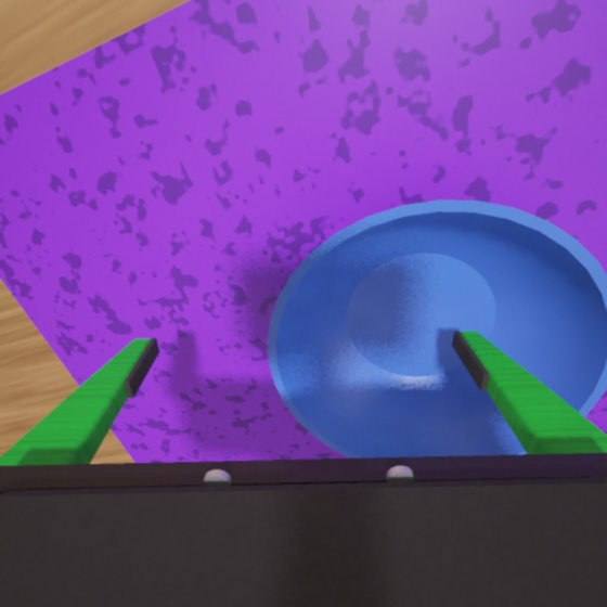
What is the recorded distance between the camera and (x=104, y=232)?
6.03 inches

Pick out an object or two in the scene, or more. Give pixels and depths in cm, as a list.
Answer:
- bowl (403, 317): 14.6 cm

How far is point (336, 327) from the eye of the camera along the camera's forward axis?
150 millimetres

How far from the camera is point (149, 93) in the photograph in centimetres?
12.5

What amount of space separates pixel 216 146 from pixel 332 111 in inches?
1.64

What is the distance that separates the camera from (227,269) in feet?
0.501

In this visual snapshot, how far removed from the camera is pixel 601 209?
121 mm

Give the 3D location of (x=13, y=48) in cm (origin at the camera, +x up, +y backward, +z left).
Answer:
(8.7, -12.7, 9.8)

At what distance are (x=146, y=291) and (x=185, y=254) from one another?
0.028 m

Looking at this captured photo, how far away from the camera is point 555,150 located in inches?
4.52

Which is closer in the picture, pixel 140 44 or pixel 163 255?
pixel 140 44

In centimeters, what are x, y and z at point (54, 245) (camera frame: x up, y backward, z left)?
(2.5, -16.0, 10.7)

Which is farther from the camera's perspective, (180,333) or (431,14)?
(180,333)

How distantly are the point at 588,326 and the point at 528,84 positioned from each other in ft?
0.243

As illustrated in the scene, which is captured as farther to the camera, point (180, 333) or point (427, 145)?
point (180, 333)

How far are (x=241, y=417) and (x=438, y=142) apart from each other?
0.502 feet

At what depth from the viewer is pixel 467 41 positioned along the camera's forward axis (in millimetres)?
106

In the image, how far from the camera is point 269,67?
0.381 feet
